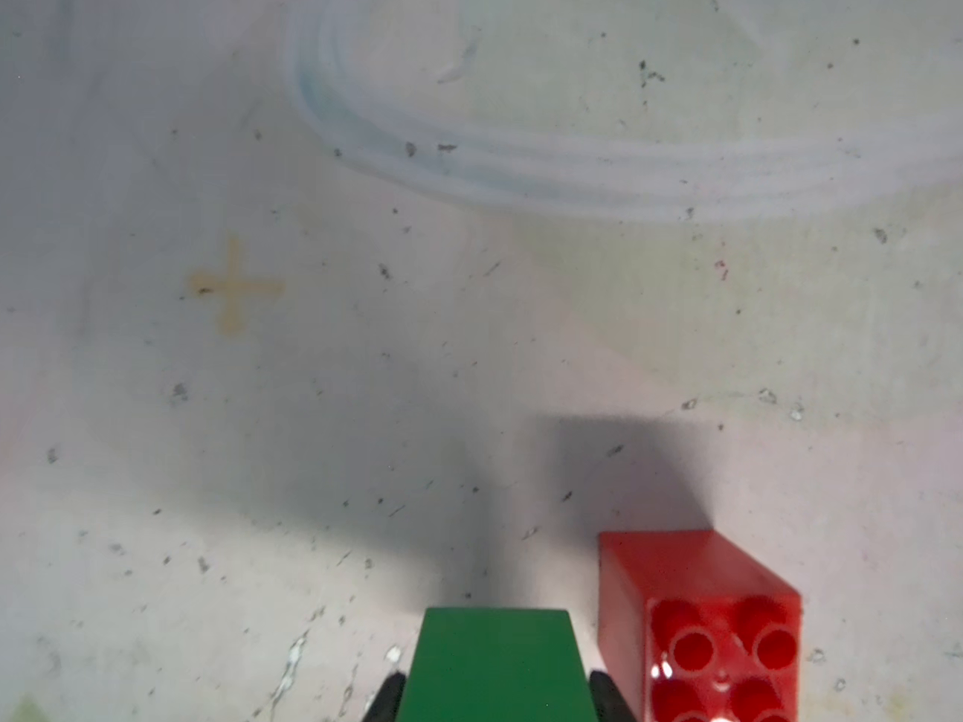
tool tip to the green brick at pixel <498, 690>, distance please
The fingertips are 1.8 cm from the green brick at pixel <498, 690>.
